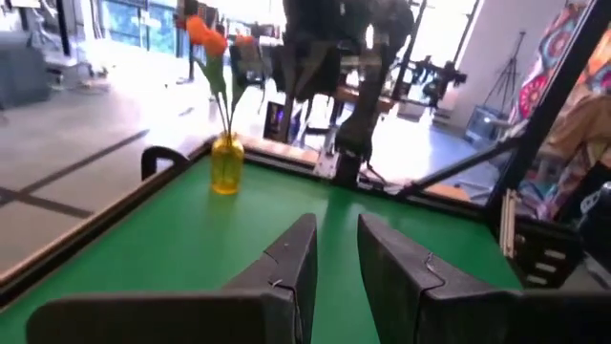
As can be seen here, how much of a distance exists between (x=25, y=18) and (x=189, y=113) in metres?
1.656

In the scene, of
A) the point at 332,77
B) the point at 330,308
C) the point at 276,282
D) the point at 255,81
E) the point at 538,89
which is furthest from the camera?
the point at 538,89

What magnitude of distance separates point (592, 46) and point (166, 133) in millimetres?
2935

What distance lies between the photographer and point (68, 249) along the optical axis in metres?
0.426

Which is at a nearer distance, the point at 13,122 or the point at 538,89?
the point at 13,122

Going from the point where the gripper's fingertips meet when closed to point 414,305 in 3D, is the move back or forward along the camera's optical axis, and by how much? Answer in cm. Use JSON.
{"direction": "back", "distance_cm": 4.9}

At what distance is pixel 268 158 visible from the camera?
83.1 cm

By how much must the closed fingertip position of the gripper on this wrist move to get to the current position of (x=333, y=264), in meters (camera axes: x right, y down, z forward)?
(0.032, 0.132, 0.414)

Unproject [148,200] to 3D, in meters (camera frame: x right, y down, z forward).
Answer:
(-0.303, 0.047, 0.581)

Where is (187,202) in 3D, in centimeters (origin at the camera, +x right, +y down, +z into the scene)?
(-23.5, 5.2, 59.9)

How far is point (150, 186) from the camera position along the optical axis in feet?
1.966

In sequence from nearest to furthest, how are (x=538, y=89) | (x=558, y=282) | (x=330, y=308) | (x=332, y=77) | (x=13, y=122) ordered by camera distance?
(x=332, y=77) → (x=330, y=308) → (x=558, y=282) → (x=13, y=122) → (x=538, y=89)

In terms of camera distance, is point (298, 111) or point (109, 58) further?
point (109, 58)

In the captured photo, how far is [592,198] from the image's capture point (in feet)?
2.442

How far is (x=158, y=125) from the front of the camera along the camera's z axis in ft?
9.684

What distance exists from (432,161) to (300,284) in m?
3.602

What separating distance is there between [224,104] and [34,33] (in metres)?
3.516

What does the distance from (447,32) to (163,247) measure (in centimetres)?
511.0

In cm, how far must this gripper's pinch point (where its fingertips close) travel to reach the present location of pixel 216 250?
43.3

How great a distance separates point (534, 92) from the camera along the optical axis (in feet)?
9.597

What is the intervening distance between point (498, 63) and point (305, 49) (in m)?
5.104

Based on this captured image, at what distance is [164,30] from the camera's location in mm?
4275

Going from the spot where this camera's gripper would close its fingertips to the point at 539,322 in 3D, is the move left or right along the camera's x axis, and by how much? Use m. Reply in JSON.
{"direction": "right", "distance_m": 0.016}

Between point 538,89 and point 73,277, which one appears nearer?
point 73,277

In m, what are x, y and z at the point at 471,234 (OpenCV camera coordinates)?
(0.370, 0.135, 0.700)

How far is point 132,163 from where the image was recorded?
7.484 ft

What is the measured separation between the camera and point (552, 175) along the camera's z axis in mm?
2411
